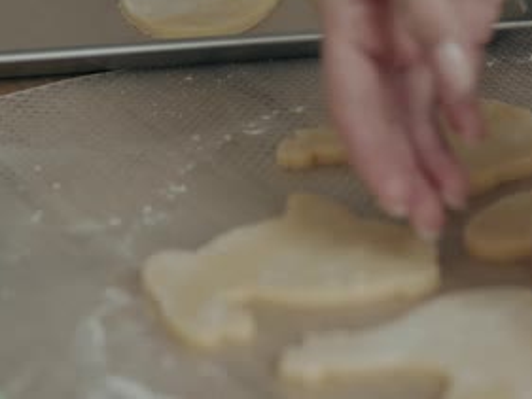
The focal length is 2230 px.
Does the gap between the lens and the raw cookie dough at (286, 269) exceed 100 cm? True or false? False
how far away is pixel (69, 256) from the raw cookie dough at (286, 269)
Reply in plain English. About 7.6 cm.
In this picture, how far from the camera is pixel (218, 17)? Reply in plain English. The camera is 83.9 cm from pixel (218, 17).
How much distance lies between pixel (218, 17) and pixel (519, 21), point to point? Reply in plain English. ~11.4 cm
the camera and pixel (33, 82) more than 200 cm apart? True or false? False
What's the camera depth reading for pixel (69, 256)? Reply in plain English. 72.9 cm, roughly.
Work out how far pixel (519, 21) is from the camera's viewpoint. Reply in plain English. It's about 82.4 cm away.
